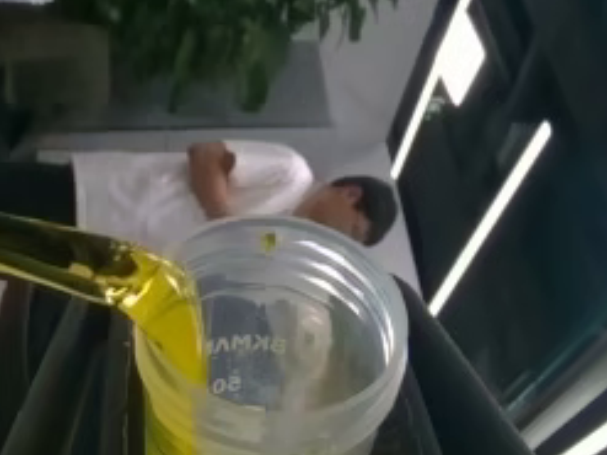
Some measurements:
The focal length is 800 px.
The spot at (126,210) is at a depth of 83.9 inches.
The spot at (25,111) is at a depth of 110.0 inches.
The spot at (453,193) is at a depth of 223.0 inches.
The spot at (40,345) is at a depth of 26.1 inches.
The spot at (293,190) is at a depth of 84.6 inches.
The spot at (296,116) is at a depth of 135.1 inches.
